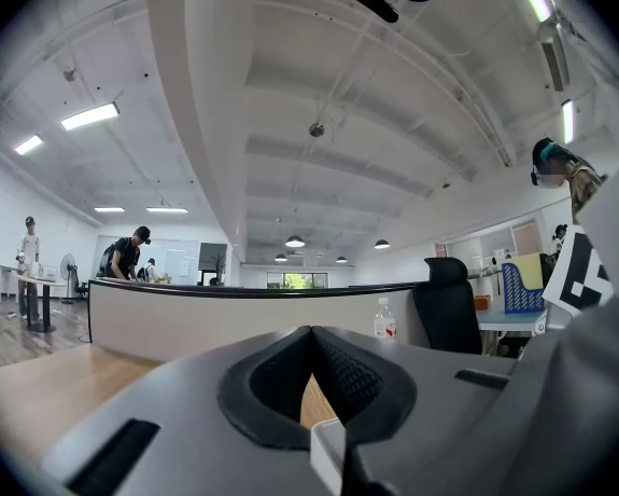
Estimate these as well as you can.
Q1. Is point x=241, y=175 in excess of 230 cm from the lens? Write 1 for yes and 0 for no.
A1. 1

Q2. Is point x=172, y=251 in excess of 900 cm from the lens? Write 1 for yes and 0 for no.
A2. 0

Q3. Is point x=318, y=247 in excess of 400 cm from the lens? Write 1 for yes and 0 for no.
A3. 1

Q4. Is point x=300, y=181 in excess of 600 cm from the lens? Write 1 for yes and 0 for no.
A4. 0

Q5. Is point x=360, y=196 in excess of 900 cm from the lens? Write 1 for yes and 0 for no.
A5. 0

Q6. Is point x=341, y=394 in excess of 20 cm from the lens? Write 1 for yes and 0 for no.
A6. 0

